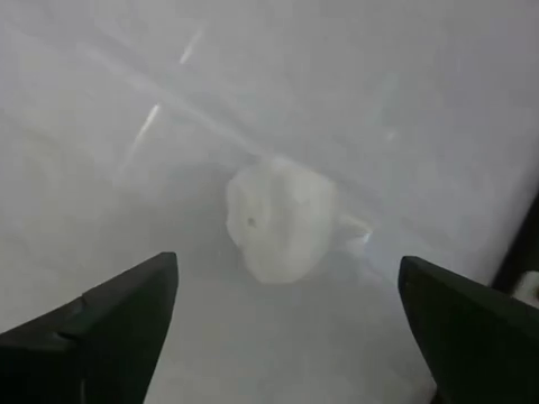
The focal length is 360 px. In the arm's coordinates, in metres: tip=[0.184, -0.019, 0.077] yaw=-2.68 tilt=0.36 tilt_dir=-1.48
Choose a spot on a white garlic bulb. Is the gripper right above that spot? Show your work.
White garlic bulb: at (281, 219)
Where the gripper would land: (256, 232)
Offset right in the image: about 0.014 m
Offset up in the image: about 0.006 m
Image right, in the arm's axes = (cos(yaw), sin(yaw)) = (cos(-2.68), sin(-2.68)) = (-0.895, -0.445)
Image up, in the arm's axes = (-sin(yaw), cos(yaw)) = (0.445, -0.895)
Move = offset right * image right + offset up * image up = 0.014 * (-0.895, -0.445) + 0.006 * (0.445, -0.895) = (-0.010, -0.012) m
Goal = tip + move = (0.184, -0.019) + (-0.010, -0.012) = (0.174, -0.031) m
Distance to move = sqrt((-0.010)^2 + (-0.012)^2) = 0.016 m
Lined up (within 0.02 m)? 0.016 < 0.02, so yes
